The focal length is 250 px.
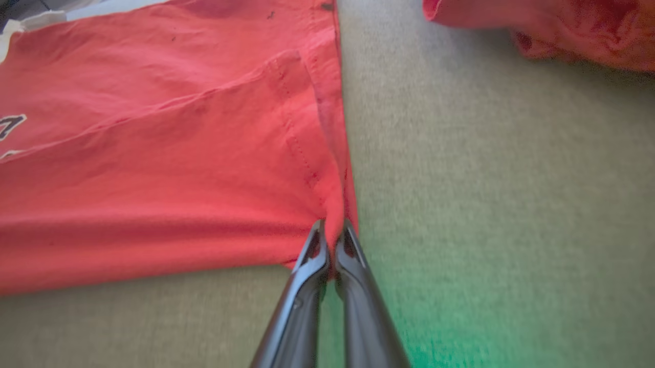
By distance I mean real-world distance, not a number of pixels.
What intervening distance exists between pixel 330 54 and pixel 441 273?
5.62 inches

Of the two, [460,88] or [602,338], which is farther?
[460,88]

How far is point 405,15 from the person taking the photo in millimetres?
175

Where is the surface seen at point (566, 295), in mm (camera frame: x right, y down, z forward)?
(88, 34, 89)

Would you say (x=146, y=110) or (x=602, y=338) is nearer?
(x=602, y=338)

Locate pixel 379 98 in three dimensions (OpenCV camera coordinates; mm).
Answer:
(29, -58, 139)

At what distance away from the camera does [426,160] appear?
0.389 feet

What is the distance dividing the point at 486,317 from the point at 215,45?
0.765ft

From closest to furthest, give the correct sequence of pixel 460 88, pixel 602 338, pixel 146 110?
pixel 602 338
pixel 460 88
pixel 146 110

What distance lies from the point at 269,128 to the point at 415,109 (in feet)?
0.260

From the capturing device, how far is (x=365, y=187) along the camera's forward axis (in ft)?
0.384

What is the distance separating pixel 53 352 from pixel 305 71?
190mm

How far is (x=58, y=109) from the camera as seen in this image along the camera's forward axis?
168 mm

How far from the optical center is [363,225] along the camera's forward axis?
10.9cm

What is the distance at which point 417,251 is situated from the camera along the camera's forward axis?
10.2 centimetres

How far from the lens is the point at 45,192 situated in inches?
5.47

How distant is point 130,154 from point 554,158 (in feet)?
0.730

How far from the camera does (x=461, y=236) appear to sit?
0.103 m

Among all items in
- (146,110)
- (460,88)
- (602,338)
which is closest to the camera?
(602,338)

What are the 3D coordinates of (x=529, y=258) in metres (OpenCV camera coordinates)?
(0.078, 0.021, 0.096)

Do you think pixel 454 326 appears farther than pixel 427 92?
No

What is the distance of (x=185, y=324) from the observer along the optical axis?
0.103 m

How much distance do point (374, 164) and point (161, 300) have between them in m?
0.114
